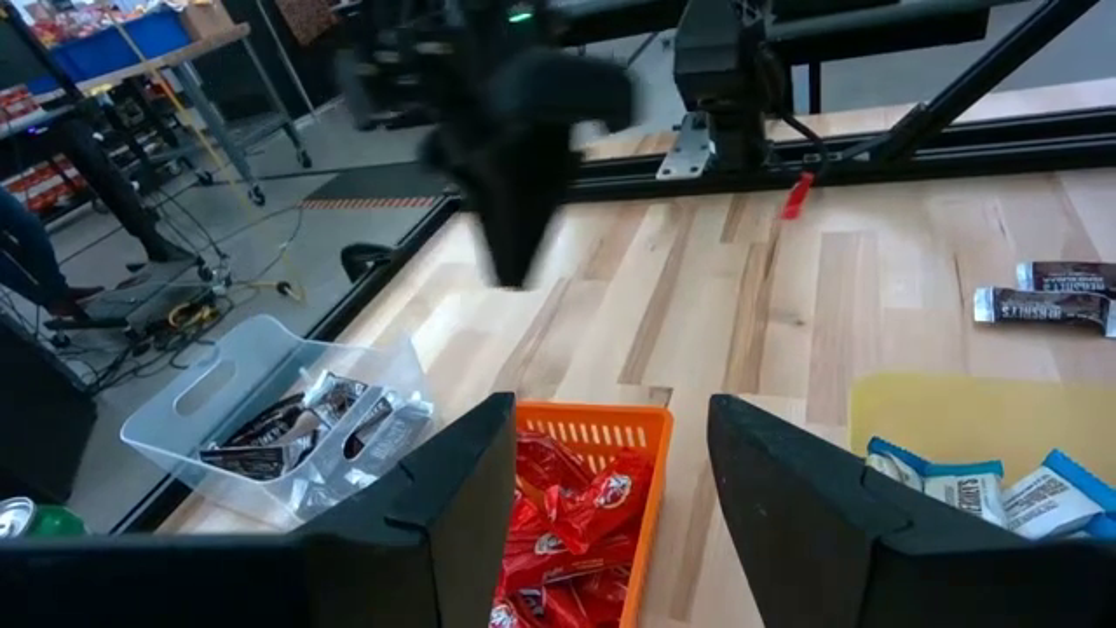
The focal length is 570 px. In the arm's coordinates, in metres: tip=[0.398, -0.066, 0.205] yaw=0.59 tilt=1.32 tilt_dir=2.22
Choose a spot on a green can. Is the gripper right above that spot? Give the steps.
Green can: at (28, 520)
Where the gripper would land: below the image
Offset right in the image ≈ -0.311 m
Offset up in the image ≈ 0.093 m
Image right, in the arm's axes = (cos(yaw), sin(yaw)) = (cos(0.59), sin(0.59)) = (0.831, 0.556)
Image up, in the arm's axes = (-sin(yaw), cos(yaw)) = (-0.556, 0.831)
Move = offset right · image right + offset up · image up = -0.311 · (0.831, 0.556) + 0.093 · (-0.556, 0.831) = (-0.310, -0.096) m
New position = tip + move = (0.398, -0.066) + (-0.310, -0.096) = (0.088, -0.162) m
Length of the move = √((-0.310)² + (-0.096)²) = 0.325 m
Lined up (within 0.02 m)? 0.325 ≥ 0.02, so no
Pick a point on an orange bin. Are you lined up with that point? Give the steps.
Orange bin: at (598, 430)
Where the gripper would land: below the image
Offset right in the image ≈ -0.027 m
Offset up in the image ≈ 0.155 m
Image right, in the arm's axes = (cos(yaw), sin(yaw)) = (cos(0.59), sin(0.59)) = (0.831, 0.556)
Image up, in the arm's axes = (-sin(yaw), cos(yaw)) = (-0.556, 0.831)
Move = offset right · image right + offset up · image up = -0.027 · (0.831, 0.556) + 0.155 · (-0.556, 0.831) = (-0.109, 0.114) m
New position = tip + move = (0.398, -0.066) + (-0.109, 0.114) = (0.289, 0.048) m
Length of the move = √((-0.109)² + 0.114²) = 0.158 m
Lined up (within 0.02 m)? 0.158 ≥ 0.02, so no
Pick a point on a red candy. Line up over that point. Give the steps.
Red candy: at (586, 513)
Where the gripper would land: below the image
Offset right in the image ≈ -0.035 m
Offset up in the image ≈ 0.097 m
Image right, in the arm's axes = (cos(yaw), sin(yaw)) = (cos(0.59), sin(0.59)) = (0.831, 0.556)
Image up, in the arm's axes = (-sin(yaw), cos(yaw)) = (-0.556, 0.831)
Move = offset right · image right + offset up · image up = -0.035 · (0.831, 0.556) + 0.097 · (-0.556, 0.831) = (-0.083, 0.061) m
New position = tip + move = (0.398, -0.066) + (-0.083, 0.061) = (0.315, -0.005) m
Length of the move = √((-0.083)² + 0.061²) = 0.103 m
Lined up already (within 0.02 m)? 0.103 ≥ 0.02, so no
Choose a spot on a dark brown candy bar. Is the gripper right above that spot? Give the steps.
Dark brown candy bar: at (1001, 304)
Where the gripper would land: below the image
Offset right in the image ≈ 0.237 m
Offset up in the image ≈ 0.223 m
Image right, in the arm's axes = (cos(yaw), sin(yaw)) = (cos(0.59), sin(0.59)) = (0.831, 0.556)
Image up, in the arm's axes = (-sin(yaw), cos(yaw)) = (-0.556, 0.831)
Move = offset right · image right + offset up · image up = 0.237 · (0.831, 0.556) + 0.223 · (-0.556, 0.831) = (0.073, 0.317) m
New position = tip + move = (0.398, -0.066) + (0.073, 0.317) = (0.471, 0.251) m
Length of the move = √(0.073² + 0.317²) = 0.325 m
Lined up (within 0.02 m)? 0.325 ≥ 0.02, so no
